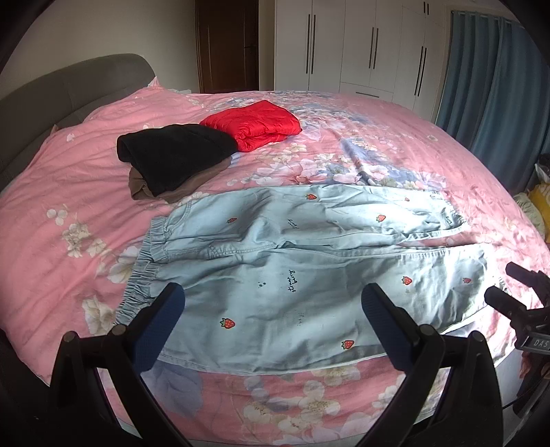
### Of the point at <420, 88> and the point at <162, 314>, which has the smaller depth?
the point at <162, 314>

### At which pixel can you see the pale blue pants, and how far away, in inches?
<309, 272>, 11.4 inches

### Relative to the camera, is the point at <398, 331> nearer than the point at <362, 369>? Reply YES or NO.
YES

